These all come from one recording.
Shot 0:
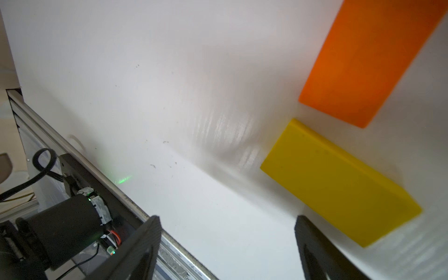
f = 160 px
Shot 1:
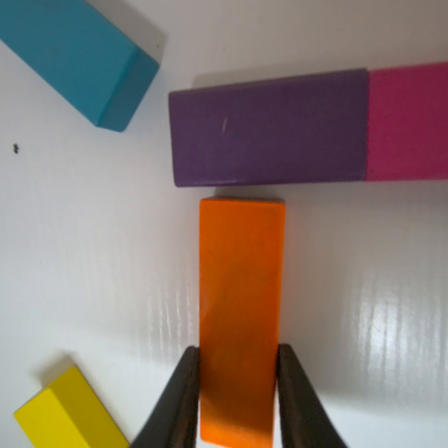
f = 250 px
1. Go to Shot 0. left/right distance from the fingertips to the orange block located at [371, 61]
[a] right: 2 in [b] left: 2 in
[a]
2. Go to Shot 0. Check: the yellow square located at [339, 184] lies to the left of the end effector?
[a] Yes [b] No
[b]
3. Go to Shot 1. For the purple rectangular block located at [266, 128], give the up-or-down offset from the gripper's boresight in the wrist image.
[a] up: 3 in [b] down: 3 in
[a]
